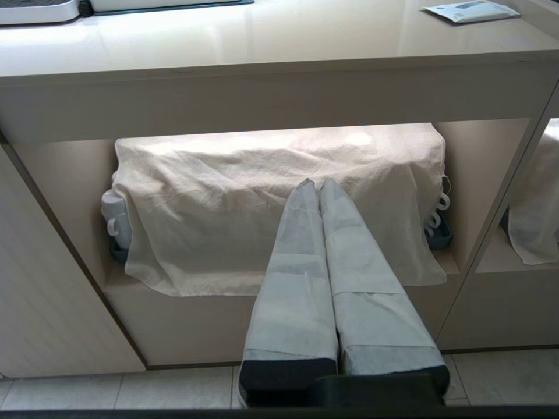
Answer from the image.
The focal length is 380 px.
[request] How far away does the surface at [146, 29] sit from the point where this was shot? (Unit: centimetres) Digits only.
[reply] 63
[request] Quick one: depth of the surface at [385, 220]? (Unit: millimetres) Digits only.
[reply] 809
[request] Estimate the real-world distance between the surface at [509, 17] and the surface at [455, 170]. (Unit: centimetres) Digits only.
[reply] 33
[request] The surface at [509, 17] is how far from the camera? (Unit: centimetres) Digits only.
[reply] 59
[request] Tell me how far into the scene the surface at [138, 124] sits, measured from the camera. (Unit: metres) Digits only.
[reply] 0.56
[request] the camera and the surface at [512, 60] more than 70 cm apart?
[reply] No.
